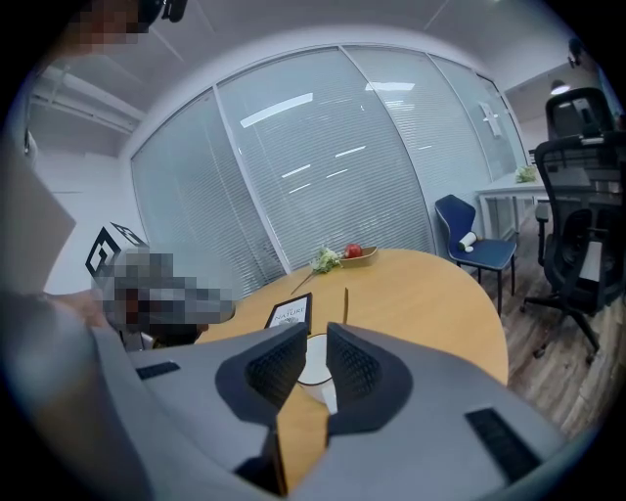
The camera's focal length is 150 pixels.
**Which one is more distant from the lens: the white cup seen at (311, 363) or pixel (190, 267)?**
pixel (190, 267)

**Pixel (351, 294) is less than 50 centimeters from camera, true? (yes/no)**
Yes.

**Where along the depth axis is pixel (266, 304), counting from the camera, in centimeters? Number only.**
60.3

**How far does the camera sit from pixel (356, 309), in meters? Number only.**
0.352

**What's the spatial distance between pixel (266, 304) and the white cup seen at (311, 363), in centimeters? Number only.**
50.7

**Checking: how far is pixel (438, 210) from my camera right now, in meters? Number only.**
0.815

